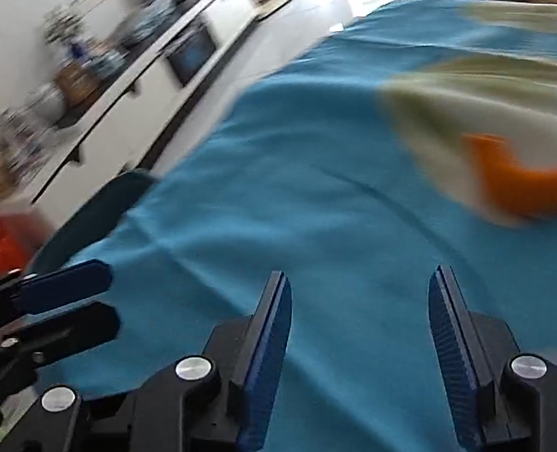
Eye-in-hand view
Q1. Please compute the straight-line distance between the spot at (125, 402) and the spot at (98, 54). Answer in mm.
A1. 2091 mm

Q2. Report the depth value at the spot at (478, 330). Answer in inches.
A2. 3 in

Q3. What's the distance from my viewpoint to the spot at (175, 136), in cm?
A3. 204 cm

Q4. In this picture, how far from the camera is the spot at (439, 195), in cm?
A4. 20 cm

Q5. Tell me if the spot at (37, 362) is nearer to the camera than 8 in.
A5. yep

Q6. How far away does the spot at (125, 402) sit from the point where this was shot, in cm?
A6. 8 cm

